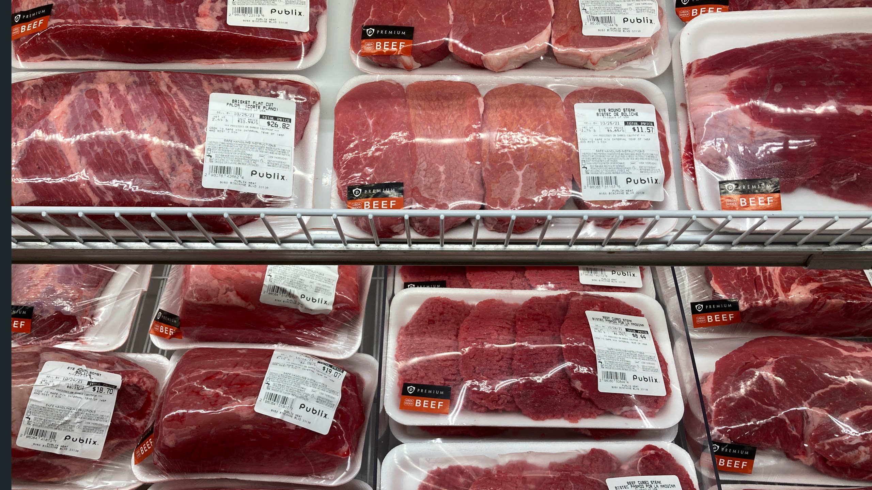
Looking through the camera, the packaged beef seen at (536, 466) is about 53.9 cm away.
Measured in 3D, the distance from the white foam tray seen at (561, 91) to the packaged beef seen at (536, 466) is 31.6 cm.
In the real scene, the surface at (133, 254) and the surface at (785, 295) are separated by 55.8 cm, point to point.
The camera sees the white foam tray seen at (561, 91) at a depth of 56.0 cm.
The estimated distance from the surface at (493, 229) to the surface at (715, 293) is 25.7 cm.
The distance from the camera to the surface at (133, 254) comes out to 45.9 cm.
